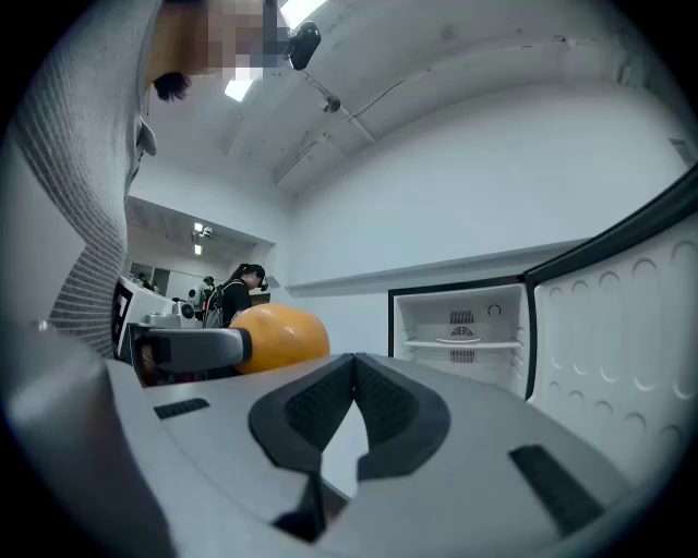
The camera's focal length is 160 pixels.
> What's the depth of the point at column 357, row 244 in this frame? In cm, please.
The depth of the point at column 357, row 244 is 154.4 cm.
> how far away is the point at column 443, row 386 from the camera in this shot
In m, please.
The z-distance from the camera to the point at column 443, row 386 is 0.061 m.
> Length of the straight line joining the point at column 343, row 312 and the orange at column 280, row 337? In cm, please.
The distance from the point at column 343, row 312 to the orange at column 280, row 337 is 143.7 cm.
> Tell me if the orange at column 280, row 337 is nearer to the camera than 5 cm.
no
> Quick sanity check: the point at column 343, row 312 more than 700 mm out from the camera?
yes
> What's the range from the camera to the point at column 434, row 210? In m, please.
From the viewpoint of this photo, the point at column 434, row 210 is 1.174 m away.
